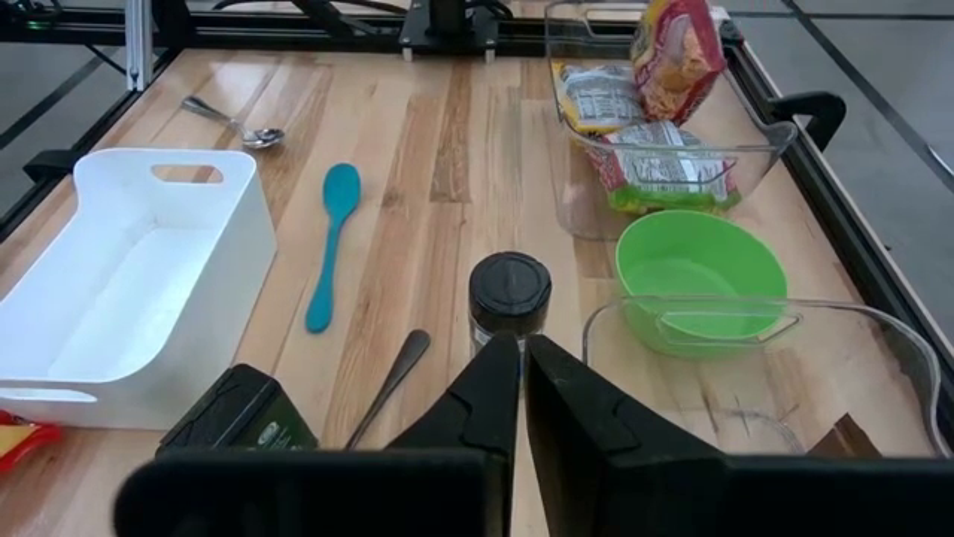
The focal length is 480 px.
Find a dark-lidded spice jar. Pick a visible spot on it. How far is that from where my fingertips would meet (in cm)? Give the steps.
Where the fingertips would meet: pixel (523, 353), depth ≈ 10.9 cm
Dark-lidded spice jar: pixel (509, 291), depth ≈ 25.4 cm
Forward = object depth - fingertip depth = 25.4 - 10.9 = 14.5 cm
Right of the fingertips ≈ 0.6 cm
Down from the fingertips ≈ -0.8 cm
Distance = √(forward² + right² + down²) = √(14.5² + 0.6² + (-0.8)²) = 14.5 cm
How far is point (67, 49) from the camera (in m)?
0.676
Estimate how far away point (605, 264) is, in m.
0.406
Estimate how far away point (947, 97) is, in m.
2.307
